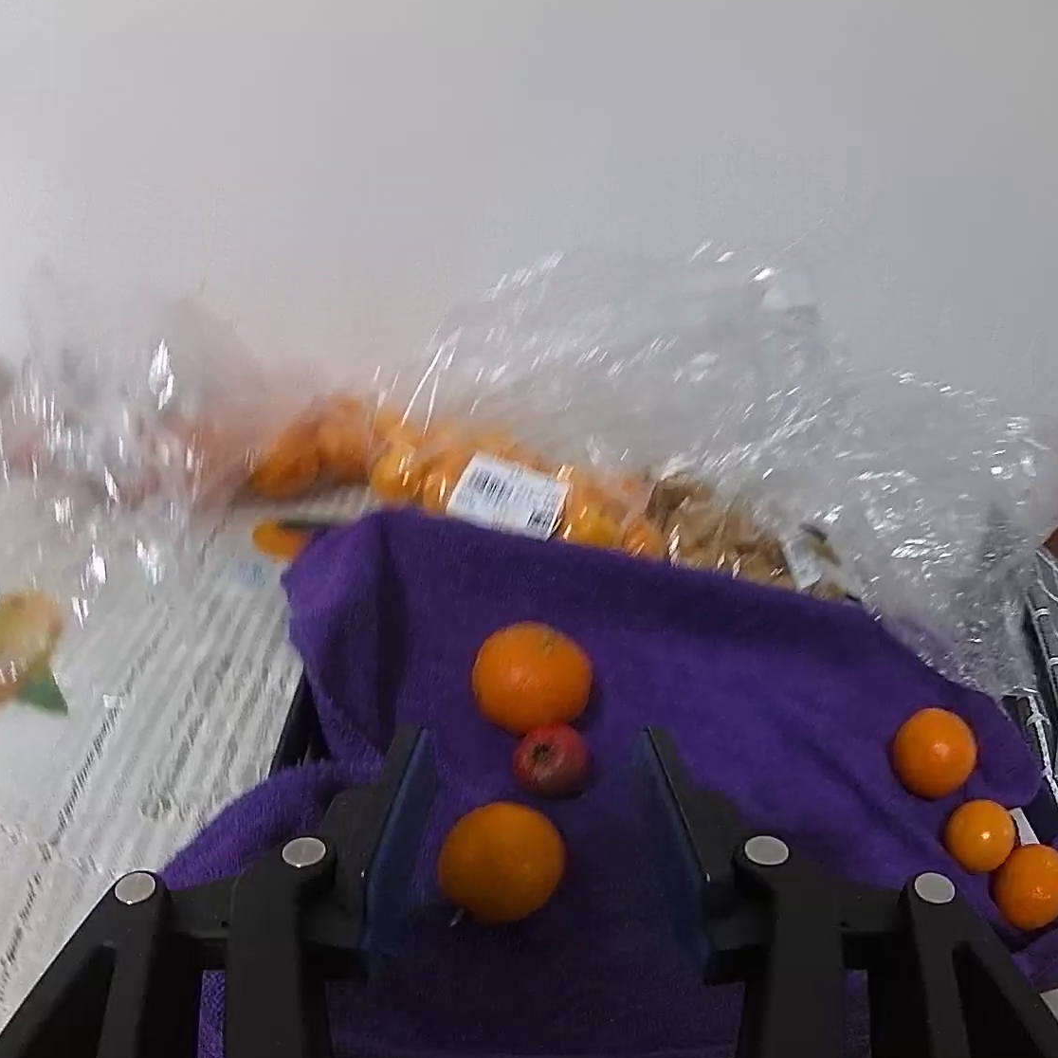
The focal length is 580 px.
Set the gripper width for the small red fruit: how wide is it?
2.5 centimetres
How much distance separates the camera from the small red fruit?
17.6 centimetres
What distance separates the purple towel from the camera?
25.2 centimetres
